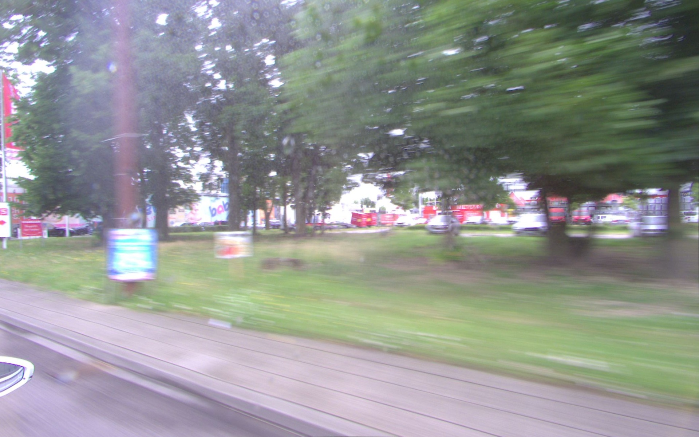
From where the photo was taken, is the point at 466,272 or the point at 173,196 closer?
the point at 466,272

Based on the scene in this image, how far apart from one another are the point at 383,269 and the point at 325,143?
3.77 m

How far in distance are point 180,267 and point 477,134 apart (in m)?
7.08

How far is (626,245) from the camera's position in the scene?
50.8 feet

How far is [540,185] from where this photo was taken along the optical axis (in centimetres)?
969

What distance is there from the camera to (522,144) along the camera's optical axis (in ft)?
20.8

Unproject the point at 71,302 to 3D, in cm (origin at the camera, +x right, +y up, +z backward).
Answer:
(-496, -133, -636)

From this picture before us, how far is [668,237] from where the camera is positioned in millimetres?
6958

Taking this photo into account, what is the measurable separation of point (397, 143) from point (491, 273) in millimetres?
4376

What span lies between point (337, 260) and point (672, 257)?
7.53 metres

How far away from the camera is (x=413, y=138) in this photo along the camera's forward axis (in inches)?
242

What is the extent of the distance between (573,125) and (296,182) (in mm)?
20697

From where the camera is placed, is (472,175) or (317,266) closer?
(472,175)

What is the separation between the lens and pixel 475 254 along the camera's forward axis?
14286mm

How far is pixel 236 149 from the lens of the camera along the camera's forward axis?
71.8 feet

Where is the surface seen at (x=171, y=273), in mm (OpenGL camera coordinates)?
(-3806, -993, -7634)

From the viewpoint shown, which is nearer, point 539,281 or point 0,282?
point 539,281

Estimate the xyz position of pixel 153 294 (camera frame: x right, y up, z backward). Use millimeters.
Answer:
(-3325, -1128, -6048)

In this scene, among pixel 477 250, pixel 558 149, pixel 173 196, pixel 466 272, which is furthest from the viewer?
pixel 173 196

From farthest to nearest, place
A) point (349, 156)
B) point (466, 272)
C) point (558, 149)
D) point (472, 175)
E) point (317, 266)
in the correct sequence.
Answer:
point (317, 266) → point (466, 272) → point (349, 156) → point (472, 175) → point (558, 149)

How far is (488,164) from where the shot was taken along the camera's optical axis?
23.3 ft

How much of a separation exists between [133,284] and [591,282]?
9371mm

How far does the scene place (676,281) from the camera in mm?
6876
